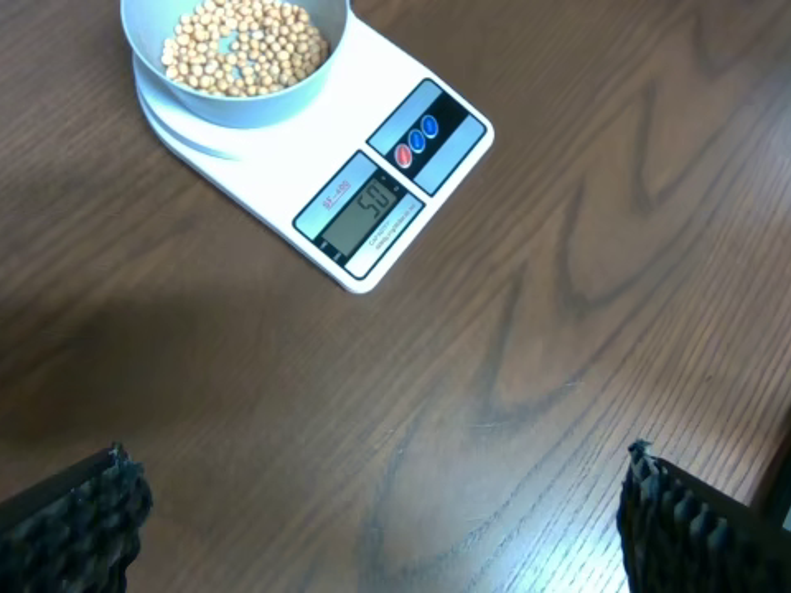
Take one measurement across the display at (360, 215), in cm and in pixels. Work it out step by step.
Actual span: about 5.2 cm
Edges: (334, 246), (386, 186)
Apparent span = sqrt((386 - 334)^2 + (246 - 186)^2) = 79 px
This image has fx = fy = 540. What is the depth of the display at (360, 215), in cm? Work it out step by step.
Depth = focal length * actual span / apparent span = 540 * 5.2 / 79 = 35.5 cm
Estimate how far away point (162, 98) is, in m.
0.312
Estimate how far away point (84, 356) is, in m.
0.307
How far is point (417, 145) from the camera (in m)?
0.350
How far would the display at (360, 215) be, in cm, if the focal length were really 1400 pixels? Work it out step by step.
Depth = focal length * actual span / apparent span = 1400 * 5.2 / 79 = 92.2 cm
